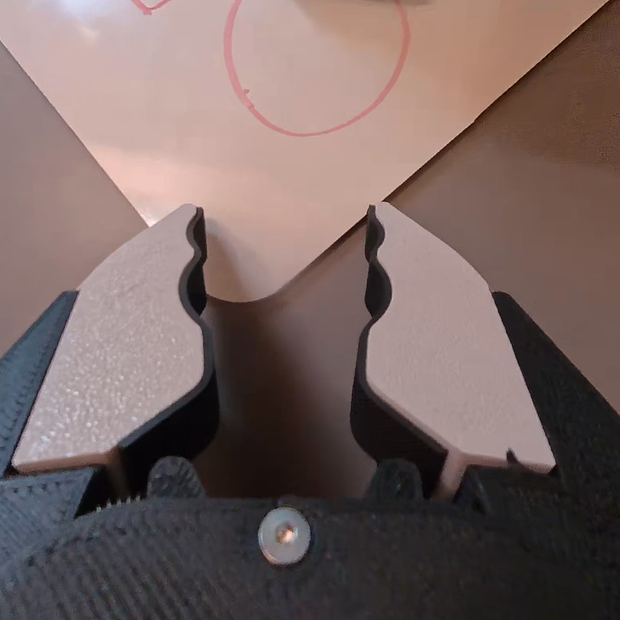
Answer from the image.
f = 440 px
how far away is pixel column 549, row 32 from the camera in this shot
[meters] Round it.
Close to 0.15 meters.

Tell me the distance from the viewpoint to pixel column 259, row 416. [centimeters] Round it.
The camera is 14 centimeters from pixel column 259, row 416.

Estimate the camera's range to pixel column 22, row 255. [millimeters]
It's 147 millimeters away.

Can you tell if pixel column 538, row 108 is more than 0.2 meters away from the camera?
no

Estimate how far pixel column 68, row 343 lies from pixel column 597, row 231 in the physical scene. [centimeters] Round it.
That's roughly 15 centimeters.

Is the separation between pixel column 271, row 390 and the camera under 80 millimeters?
no

